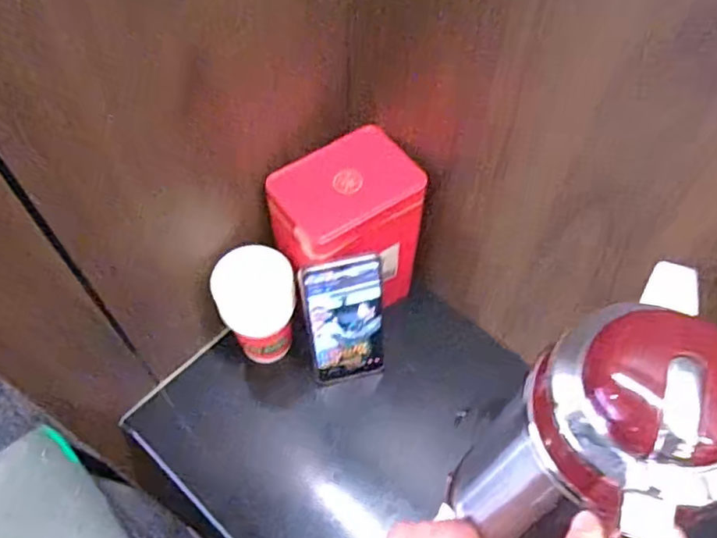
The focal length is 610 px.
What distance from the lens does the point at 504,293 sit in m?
0.627

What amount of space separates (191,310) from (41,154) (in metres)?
0.266

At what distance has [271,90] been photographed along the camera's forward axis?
53.4 cm

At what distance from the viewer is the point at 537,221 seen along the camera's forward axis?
0.524 metres

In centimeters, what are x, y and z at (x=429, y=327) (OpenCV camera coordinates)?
(9.4, 7.9, 80.2)

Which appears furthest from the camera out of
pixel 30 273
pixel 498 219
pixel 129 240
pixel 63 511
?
pixel 63 511

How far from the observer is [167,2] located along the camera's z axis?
0.415 m

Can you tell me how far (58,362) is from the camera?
19.82 inches

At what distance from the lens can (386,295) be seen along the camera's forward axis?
0.693m

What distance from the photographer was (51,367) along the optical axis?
0.500m

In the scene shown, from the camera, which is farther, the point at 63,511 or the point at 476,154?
the point at 63,511

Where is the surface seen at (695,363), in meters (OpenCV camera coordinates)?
(0.173, 0.049, 0.311)

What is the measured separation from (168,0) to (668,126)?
334 mm

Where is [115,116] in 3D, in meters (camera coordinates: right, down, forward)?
(-0.169, -0.105, 0.428)

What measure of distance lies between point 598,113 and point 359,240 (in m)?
0.234

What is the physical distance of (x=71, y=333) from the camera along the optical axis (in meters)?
0.498

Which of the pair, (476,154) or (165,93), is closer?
(165,93)

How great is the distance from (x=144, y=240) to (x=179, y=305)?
106 mm

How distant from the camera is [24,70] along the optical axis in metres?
0.357

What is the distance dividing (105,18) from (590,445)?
38.0 cm

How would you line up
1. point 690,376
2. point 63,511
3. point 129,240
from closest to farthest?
1. point 690,376
2. point 129,240
3. point 63,511

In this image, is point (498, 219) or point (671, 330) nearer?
point (671, 330)

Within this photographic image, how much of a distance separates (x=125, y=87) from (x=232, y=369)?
1.357ft
